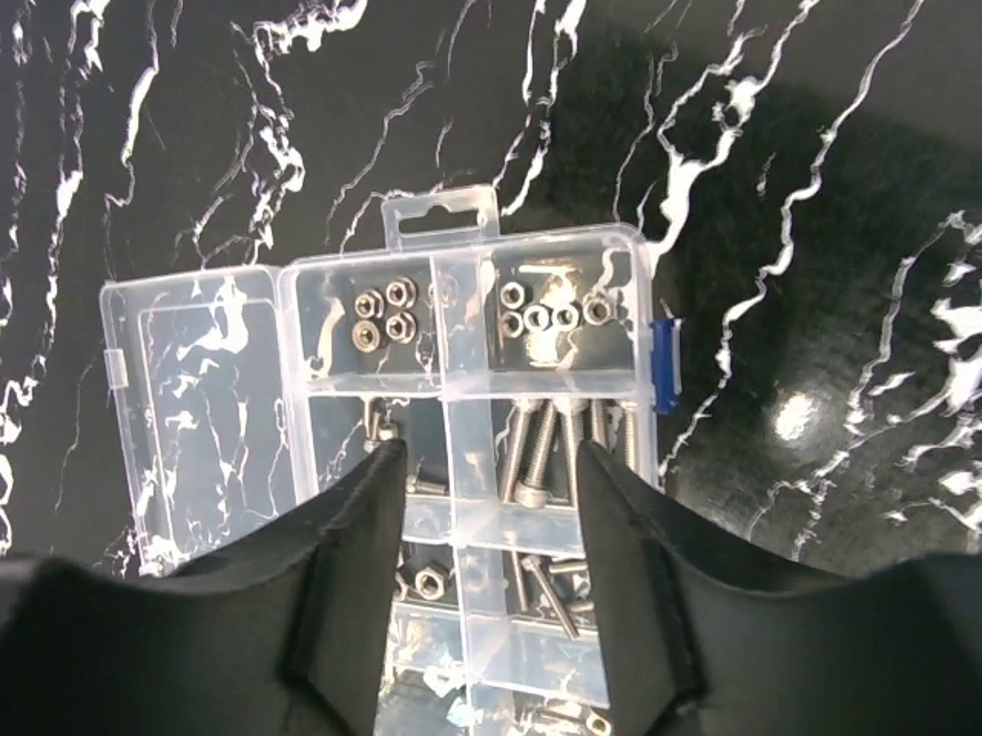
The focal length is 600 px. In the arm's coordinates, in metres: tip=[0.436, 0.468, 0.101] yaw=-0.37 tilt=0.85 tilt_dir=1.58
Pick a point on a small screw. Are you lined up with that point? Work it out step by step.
Small screw: pixel (571, 629)
Going straight down, the gripper lands at: (569, 409)
Offset right in the image ~ -0.001 m
Offset up in the image ~ -0.087 m
Image right, in the arm's axes = (cos(yaw), sin(yaw)) = (cos(-0.37), sin(-0.37)) = (0.932, -0.362)
Image up, in the arm's axes = (-sin(yaw), cos(yaw)) = (0.362, 0.932)
Move = offset right * image right + offset up * image up = -0.001 * (0.932, -0.362) + (-0.087) * (0.362, 0.932) = (-0.032, -0.081) m
New position = tip + move = (0.436, 0.468) + (-0.032, -0.081) = (0.404, 0.387) m
Length of the move = sqrt((-0.032)**2 + (-0.081)**2) = 0.087 m
Lined up (within 0.02 m)? 0.087 >= 0.02, so no
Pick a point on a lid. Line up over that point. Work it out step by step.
Lid: pixel (192, 338)
Going straight down, the gripper lands at: (569, 409)
Offset right in the image ~ -0.191 m
Offset up in the image ~ 0.023 m
Image right, in the arm's axes = (cos(yaw), sin(yaw)) = (cos(-0.37), sin(-0.37)) = (0.932, -0.362)
Image up, in the arm's axes = (-sin(yaw), cos(yaw)) = (0.362, 0.932)
Move = offset right * image right + offset up * image up = -0.191 * (0.932, -0.362) + 0.023 * (0.362, 0.932) = (-0.170, 0.091) m
New position = tip + move = (0.436, 0.468) + (-0.170, 0.091) = (0.266, 0.559) m
Length of the move = sqrt((-0.170)**2 + 0.091**2) = 0.193 m
Lined up before moving (within 0.02 m)? 0.193 >= 0.02, so no
